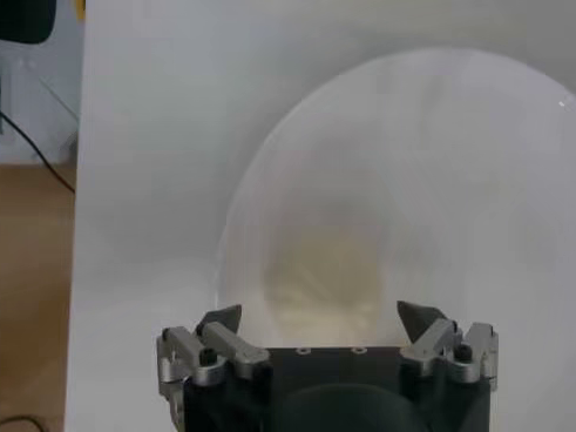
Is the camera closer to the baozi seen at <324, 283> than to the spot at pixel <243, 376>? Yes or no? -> no
